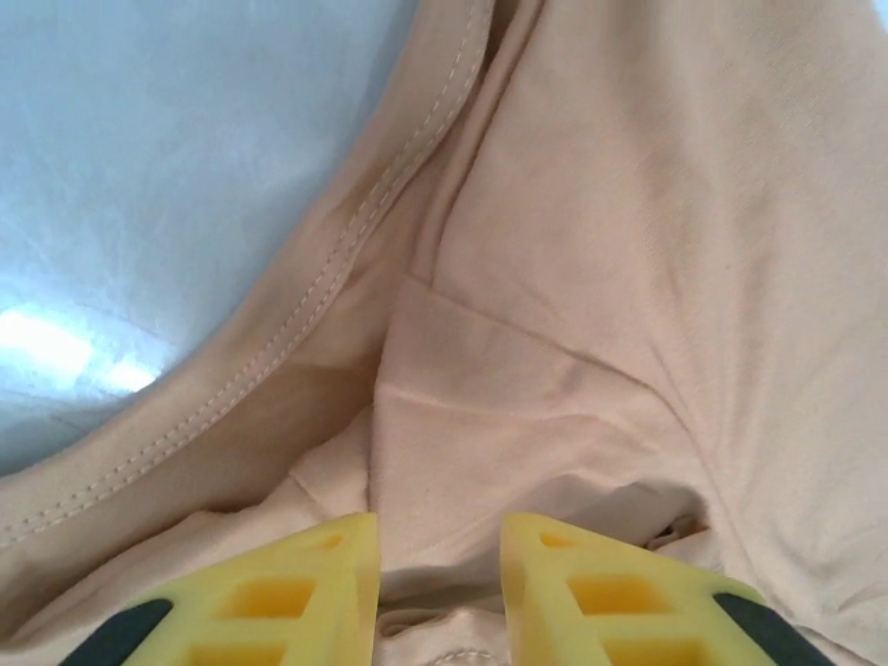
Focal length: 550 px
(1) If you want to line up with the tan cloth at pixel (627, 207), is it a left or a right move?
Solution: right
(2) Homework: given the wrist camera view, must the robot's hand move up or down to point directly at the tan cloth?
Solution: up
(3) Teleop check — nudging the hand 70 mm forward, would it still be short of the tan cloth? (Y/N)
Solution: N
